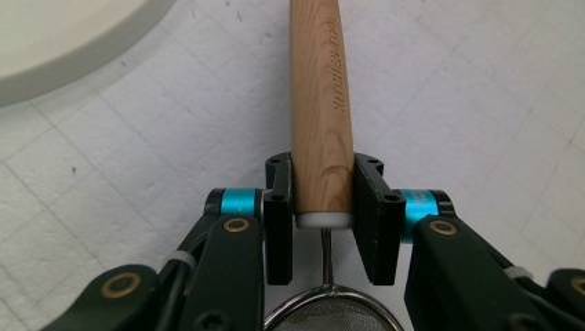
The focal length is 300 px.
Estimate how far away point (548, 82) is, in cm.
15.7
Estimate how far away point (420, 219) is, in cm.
7.3
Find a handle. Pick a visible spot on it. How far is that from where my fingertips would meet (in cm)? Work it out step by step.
Where the fingertips would meet: at (318, 185), depth ≈ 11.4 cm
Handle: at (322, 116), depth ≈ 8.5 cm
Ahead = object depth - fingertip depth = 8.5 - 11.4 = -2.9 cm
Right of the fingertips ≈ -0.1 cm
Down from the fingertips ≈ -2.1 cm
Distance = sqrt(ahead^2 + right^2 + down^2) = sqrt((-2.9)^2 + (-0.1)^2 + (-2.1)^2) = 3.6 cm
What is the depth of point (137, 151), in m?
0.114
